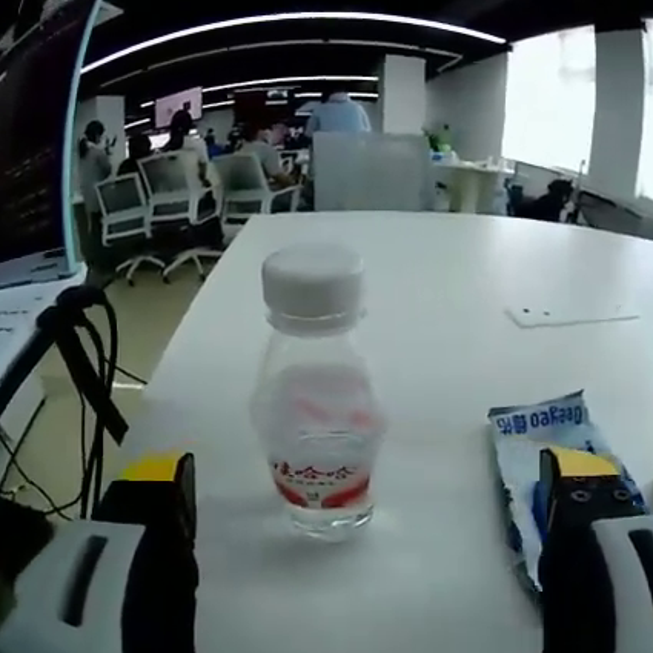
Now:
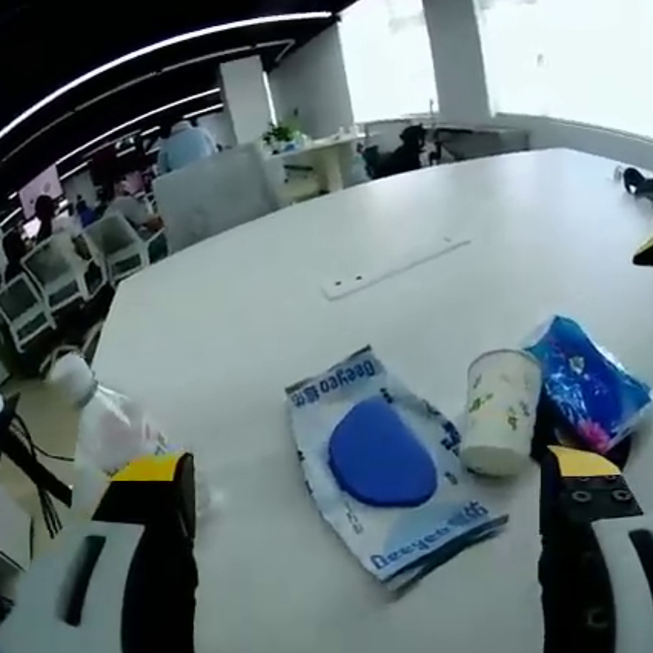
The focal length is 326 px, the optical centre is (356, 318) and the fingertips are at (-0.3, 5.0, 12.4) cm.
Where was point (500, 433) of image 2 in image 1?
out of view
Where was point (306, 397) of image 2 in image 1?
[514, 426]
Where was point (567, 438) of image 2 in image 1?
out of view
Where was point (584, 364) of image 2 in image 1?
out of view
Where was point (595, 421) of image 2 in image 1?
out of view
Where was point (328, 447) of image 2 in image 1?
[533, 490]
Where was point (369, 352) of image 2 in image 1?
[581, 398]
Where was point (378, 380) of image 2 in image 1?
[583, 430]
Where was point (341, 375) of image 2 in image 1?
[554, 413]
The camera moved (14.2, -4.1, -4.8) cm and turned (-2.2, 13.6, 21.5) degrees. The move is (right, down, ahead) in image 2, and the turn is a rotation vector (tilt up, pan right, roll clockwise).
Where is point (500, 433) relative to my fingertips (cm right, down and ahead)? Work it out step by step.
Match in image 1: out of view, so can't triangulate
Estimated depth ≈ 19.0 cm
Right of the camera ≈ 9.4 cm
Down from the camera ≈ 7.5 cm
From the fingertips = (right, down, depth) - fingertips = (9.4, 7.5, 19.0) - (-0.3, 5.0, 12.4) = (9.7, 2.5, 6.6) cm
Between the fingers? no
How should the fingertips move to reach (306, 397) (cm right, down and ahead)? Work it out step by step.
Match in image 1: (514, 426)
Lens distortion: too large to triangulate
Estimated depth ≈ 31.1 cm
Right of the camera ≈ -4.9 cm
Down from the camera ≈ 7.7 cm
From the fingertips = (right, down, depth) - fingertips = (-4.9, 7.7, 31.1) - (-0.3, 5.0, 12.4) = (-4.6, 2.7, 18.7) cm
Between the fingers? no
